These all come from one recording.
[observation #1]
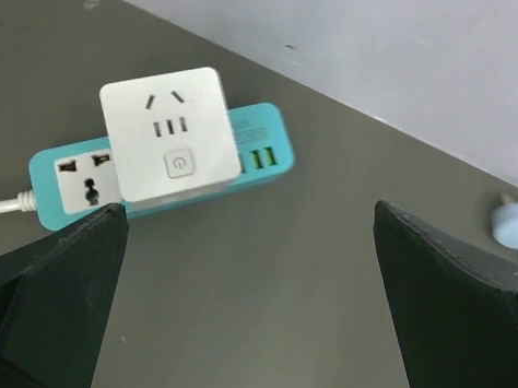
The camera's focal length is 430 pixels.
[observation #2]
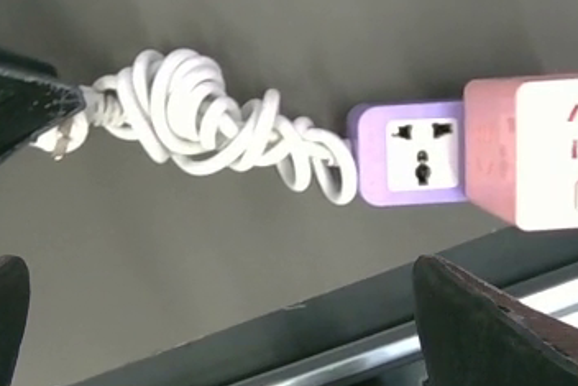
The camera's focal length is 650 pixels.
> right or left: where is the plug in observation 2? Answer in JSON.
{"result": "right"}
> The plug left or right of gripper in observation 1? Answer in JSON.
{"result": "left"}
